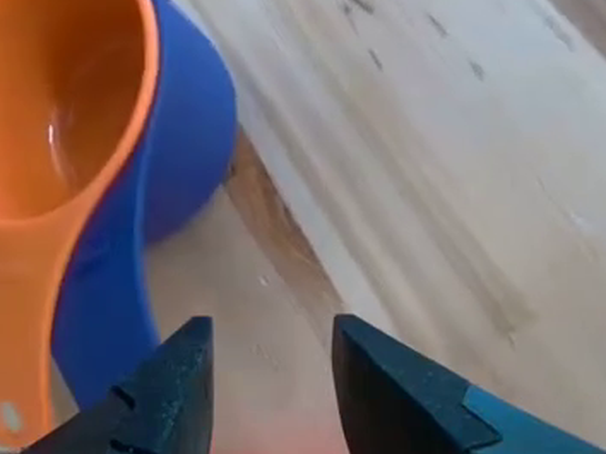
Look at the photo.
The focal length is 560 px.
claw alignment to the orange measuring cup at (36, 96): left: 7 centimeters, then up: 4 centimeters
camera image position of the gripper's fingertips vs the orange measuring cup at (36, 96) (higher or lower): lower
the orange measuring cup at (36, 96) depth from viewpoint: 18 centimeters
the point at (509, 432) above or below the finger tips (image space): below
